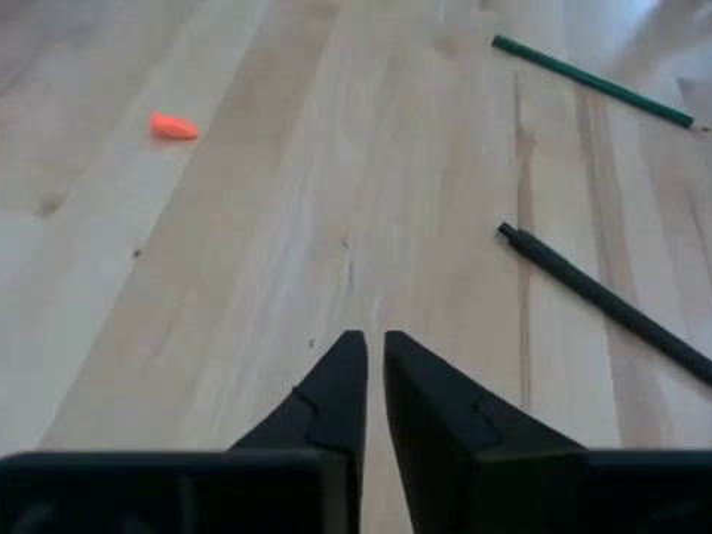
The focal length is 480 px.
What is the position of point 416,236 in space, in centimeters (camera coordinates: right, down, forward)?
(3.2, -1.6, 25.9)

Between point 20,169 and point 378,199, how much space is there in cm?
18.5

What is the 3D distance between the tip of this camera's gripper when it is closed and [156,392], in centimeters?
12.0

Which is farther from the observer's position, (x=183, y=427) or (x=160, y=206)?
(x=160, y=206)

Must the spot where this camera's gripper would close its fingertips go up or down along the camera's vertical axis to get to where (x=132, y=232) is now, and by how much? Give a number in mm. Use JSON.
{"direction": "up", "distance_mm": 37}

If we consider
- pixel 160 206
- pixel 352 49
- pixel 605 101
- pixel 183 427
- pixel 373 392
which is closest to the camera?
pixel 183 427

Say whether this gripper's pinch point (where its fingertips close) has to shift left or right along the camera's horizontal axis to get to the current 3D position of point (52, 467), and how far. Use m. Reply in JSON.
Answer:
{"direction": "left", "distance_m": 0.026}

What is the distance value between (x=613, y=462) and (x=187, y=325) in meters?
0.194

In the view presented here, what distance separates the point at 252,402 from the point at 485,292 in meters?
0.128

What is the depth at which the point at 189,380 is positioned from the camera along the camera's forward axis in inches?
7.63

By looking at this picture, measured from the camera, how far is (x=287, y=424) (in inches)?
2.50

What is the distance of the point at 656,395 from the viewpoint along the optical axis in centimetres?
23.6

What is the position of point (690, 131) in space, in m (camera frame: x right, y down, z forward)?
(0.247, -0.100, 0.366)

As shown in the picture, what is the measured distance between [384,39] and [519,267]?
20.3 centimetres

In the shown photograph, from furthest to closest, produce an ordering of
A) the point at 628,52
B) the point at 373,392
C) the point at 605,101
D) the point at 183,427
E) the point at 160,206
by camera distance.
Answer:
1. the point at 628,52
2. the point at 605,101
3. the point at 160,206
4. the point at 373,392
5. the point at 183,427

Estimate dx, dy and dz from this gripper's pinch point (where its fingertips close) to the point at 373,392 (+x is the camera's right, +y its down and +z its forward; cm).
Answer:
(0.3, 3.4, 9.8)

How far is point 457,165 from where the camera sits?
0.296 m

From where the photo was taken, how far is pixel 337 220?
25.4cm

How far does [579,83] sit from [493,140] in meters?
0.114

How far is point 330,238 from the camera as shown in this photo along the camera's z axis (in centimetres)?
24.7

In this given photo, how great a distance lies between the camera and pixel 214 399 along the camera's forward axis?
0.629 ft

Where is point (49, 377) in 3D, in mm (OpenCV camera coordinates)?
(-122, 44, 183)

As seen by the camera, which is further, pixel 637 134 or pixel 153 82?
pixel 637 134

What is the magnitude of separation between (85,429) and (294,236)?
4.93 inches

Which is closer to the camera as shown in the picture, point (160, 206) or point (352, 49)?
point (160, 206)

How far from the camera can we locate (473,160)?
0.301 meters

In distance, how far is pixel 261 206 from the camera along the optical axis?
0.818ft
